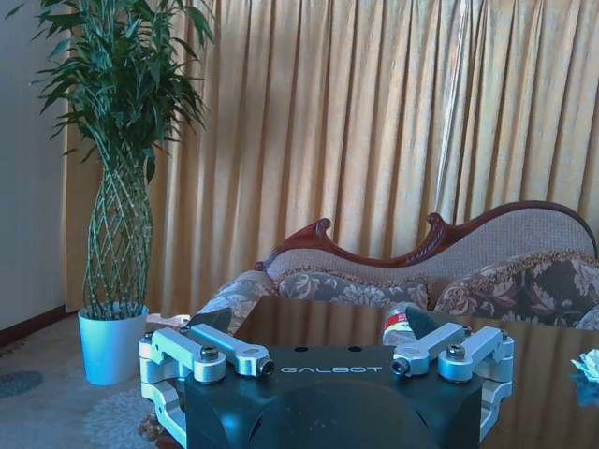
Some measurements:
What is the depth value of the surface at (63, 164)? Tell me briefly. About 2.51 m from the camera.
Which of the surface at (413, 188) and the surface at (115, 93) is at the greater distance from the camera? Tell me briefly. The surface at (413, 188) is further.
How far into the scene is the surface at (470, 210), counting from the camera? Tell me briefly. The surface at (470, 210) sits about 2.38 m away.
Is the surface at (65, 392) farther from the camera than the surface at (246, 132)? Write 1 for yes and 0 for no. 0
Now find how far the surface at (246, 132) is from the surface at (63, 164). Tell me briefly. Roughly 1.29 m in a straight line.
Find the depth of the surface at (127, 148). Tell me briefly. 1.77 m or so.
